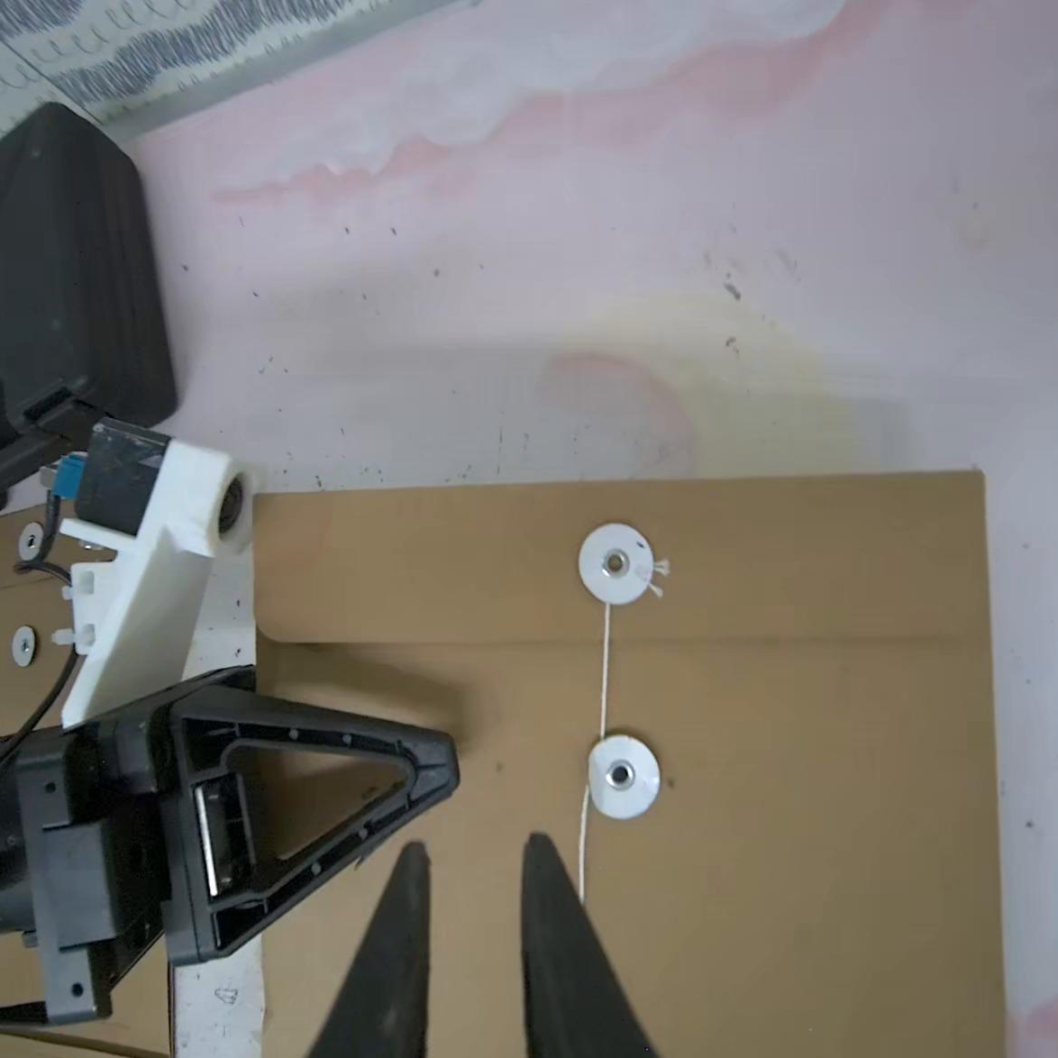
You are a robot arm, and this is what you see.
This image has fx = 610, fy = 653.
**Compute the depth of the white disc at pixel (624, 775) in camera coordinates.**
~19.9 cm

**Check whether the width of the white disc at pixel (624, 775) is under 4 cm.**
yes

